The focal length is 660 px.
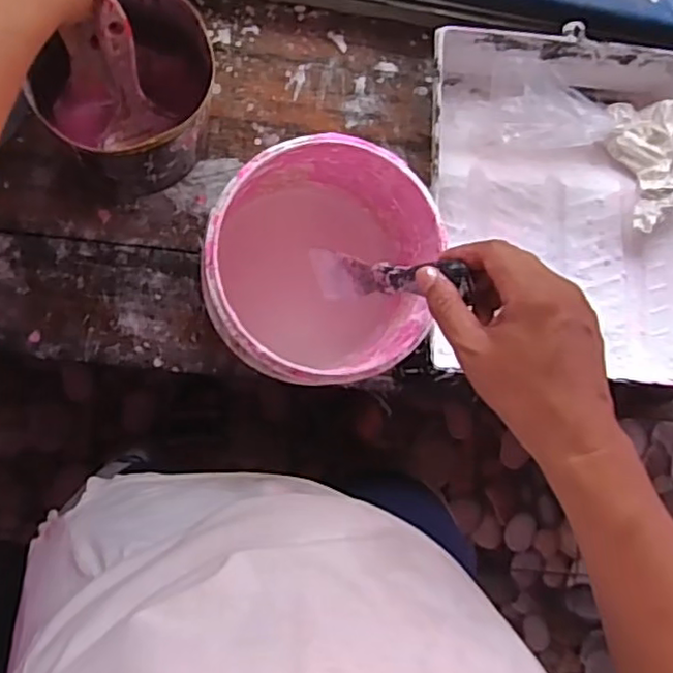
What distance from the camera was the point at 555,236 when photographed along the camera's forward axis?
708 millimetres

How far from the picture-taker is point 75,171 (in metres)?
0.619

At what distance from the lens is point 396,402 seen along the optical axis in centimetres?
148.8

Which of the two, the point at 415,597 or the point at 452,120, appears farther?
the point at 452,120

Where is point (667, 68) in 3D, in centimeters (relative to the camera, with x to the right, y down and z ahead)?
(35.0, -29.0, 71.1)

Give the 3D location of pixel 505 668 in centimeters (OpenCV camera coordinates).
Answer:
(8.0, 16.0, 35.2)

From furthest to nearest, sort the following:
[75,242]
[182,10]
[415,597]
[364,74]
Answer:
[364,74]
[75,242]
[182,10]
[415,597]

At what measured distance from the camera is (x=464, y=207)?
0.680 m

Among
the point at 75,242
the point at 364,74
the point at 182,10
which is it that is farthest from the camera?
the point at 364,74

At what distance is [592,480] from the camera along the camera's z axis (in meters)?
0.377

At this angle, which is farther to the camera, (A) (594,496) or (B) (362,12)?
(B) (362,12)

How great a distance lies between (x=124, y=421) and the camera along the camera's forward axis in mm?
1352

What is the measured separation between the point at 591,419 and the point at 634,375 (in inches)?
12.86

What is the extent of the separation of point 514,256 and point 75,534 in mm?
362

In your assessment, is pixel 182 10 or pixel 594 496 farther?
pixel 182 10

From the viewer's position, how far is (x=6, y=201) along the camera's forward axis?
61.3cm

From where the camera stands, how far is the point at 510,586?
1.491 metres

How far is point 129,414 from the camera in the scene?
1349 mm

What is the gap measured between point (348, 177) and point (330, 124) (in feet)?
0.459

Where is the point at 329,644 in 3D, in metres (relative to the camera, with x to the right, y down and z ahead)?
(-0.006, 0.143, 0.328)

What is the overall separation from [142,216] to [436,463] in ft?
3.323

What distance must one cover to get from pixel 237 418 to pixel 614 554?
1.071 metres

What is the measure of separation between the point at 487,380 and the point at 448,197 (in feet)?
1.066
